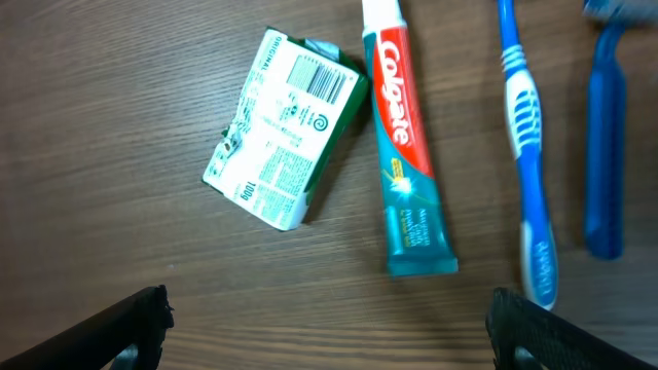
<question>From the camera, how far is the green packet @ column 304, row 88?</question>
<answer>16 cm.</answer>
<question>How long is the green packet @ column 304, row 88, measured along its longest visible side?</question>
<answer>9 cm.</answer>
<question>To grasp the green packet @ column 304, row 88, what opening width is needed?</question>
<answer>5 cm.</answer>
